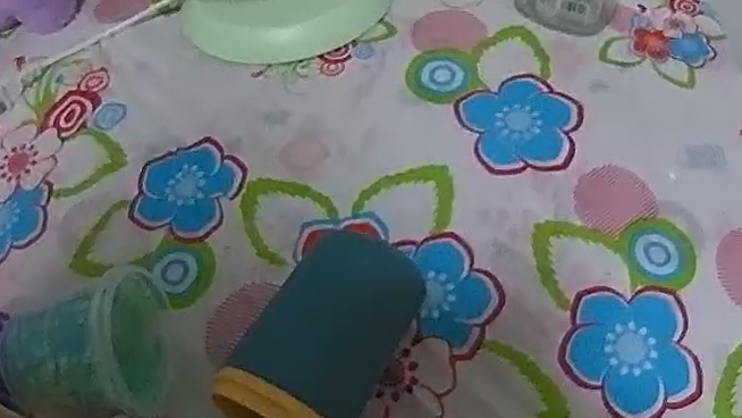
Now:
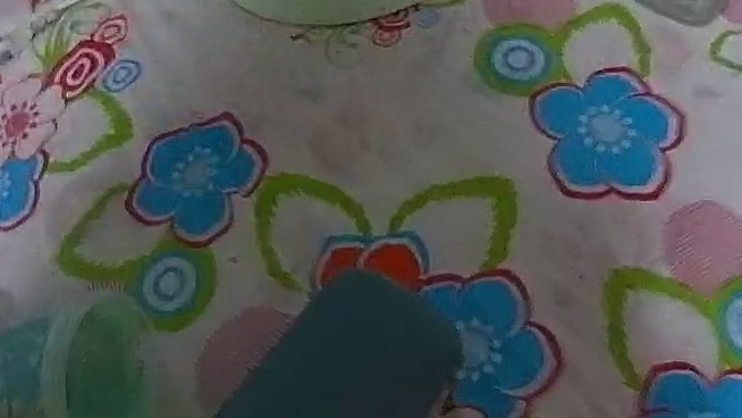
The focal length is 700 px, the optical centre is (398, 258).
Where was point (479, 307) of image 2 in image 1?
[432, 262]
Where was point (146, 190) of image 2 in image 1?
[145, 203]
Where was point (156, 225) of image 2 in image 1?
[156, 229]
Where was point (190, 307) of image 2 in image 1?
[194, 288]
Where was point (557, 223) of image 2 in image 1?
[488, 194]
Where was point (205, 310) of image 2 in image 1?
[208, 289]
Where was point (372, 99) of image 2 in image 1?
[327, 116]
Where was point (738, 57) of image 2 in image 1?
[623, 56]
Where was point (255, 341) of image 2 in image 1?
[253, 308]
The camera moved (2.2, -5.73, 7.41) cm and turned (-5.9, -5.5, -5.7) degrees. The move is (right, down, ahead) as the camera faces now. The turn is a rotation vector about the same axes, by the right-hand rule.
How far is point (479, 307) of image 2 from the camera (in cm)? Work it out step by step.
Match in image 1: (432, 262)
Lens distortion: small
Without the rotation = (432, 262) rotated by (5.9, 5.5, 5.7) degrees = (503, 196)
Shift in y = 196 - 307 = -111 px
Pixels from centre = 196 - 258 = -62 px
Depth = (focal length × move down - pixels from centre × move ahead) / shift = (700 × (-5.73) - (-62) × 7.41) / (-111) = (-4011 - (-459.42)) / (-111) = -3551.58 / (-111) = 32.0 cm
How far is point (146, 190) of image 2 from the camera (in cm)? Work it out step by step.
Match in image 1: (145, 203)
Lens distortion: too large to triangulate
Estimated depth ≈ 36.7 cm
